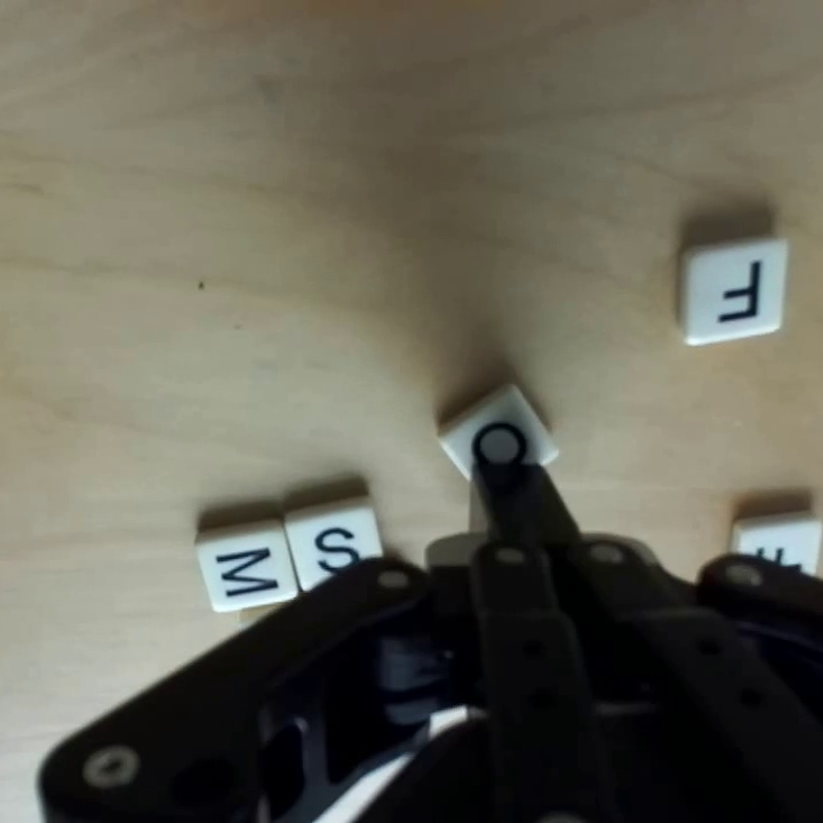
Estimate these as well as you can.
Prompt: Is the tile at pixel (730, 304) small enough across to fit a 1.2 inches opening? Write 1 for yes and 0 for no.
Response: 1

